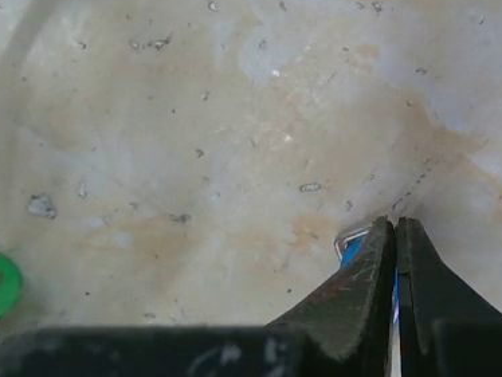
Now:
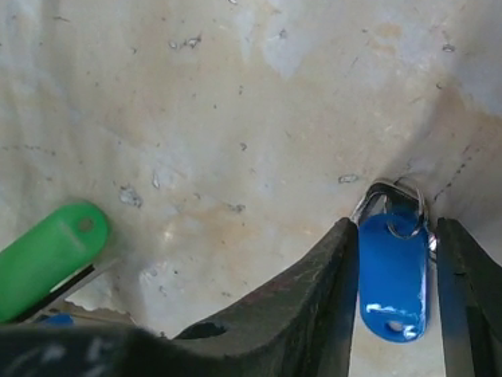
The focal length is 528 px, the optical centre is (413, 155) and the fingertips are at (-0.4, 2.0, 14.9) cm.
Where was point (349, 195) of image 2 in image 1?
[308, 203]
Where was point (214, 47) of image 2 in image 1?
[183, 51]
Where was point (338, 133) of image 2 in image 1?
[307, 143]
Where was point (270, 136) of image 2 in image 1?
[232, 143]
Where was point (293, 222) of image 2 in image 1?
[243, 231]
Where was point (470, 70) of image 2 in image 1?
[437, 91]
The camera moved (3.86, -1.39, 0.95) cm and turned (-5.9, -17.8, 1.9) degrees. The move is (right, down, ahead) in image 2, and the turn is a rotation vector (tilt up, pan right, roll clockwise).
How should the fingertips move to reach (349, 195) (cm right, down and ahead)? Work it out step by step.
In image 1: (308, 203)
Lens distortion: small
With the camera's turn undone = (308, 203) rotated by (5.9, 17.8, -1.9) degrees = (475, 148)
Parallax in x = 475 - 349 = 126 px
Pixels from centre = 475 - 413 = 62 px
Depth = (focal length × move right - pixels from centre × move ahead) / parallax = (528 × 3.86 - 62 × 0.95) / 126 = (2038.08 - 58.9) / 126 = 1979.18 / 126 = 15.7 cm
Right of the camera = (x - centre x) × depth / focal length = (349 - 413) × 15.7 / 528 = -1.9 cm
Down from the camera = (y - centre y) × depth / focal length = (195 - 155) × 15.7 / 528 = 1.2 cm
Offset = (right, down, depth) - fingertips = (-1.9, 1.2, 15.7) - (-0.4, 2.0, 14.9) = (-1.5, -0.8, 0.8) cm
Between the fingers? maybe
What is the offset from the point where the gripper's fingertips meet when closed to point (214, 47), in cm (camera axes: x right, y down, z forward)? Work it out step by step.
In image 1: (183, 51)
Lens distortion: small
With the camera's turn undone = (183, 51) rotated by (5.9, 17.8, -1.9) degrees = (353, 8)
Parallax in x = 353 - 214 = 139 px
Pixels from centre = 353 - 413 = -60 px
Depth = (focal length × move right - pixels from centre × move ahead) / parallax = (528 × 3.86 - (-60) × 0.95) / 139 = (2038.08 - (-57)) / 139 = 2095.08 / 139 = 15.1 cm
Right of the camera = (x - centre x) × depth / focal length = (214 - 413) × 15.1 / 528 = -5.7 cm
Down from the camera = (y - centre y) × depth / focal length = (47 - 155) × 15.1 / 528 = -3.1 cm
Offset = (right, down, depth) - fingertips = (-5.7, -3.1, 15.1) - (-0.4, 2.0, 14.9) = (-5.3, -5.1, 0.2) cm
Between the fingers? no
